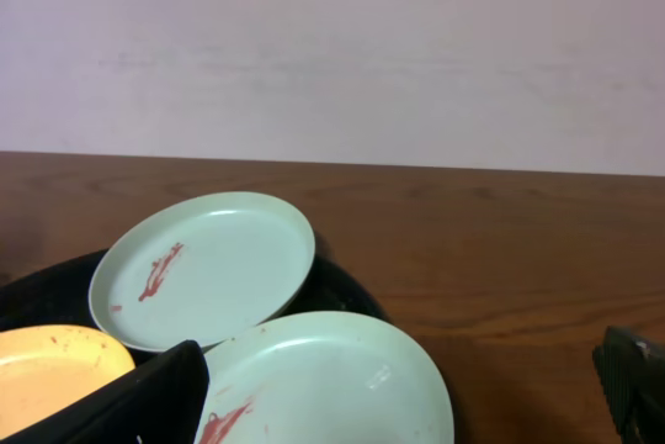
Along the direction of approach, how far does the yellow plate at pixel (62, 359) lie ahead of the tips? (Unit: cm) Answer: 14.3 cm
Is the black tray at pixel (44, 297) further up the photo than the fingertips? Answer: yes
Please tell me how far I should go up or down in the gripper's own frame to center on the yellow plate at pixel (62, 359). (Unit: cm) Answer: down 13.7 cm
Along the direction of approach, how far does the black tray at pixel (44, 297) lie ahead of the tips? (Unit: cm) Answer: 20.6 cm
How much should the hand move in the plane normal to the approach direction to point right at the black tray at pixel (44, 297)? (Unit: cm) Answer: left 29.7 cm; down 12.9 cm
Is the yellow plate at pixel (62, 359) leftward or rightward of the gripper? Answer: left
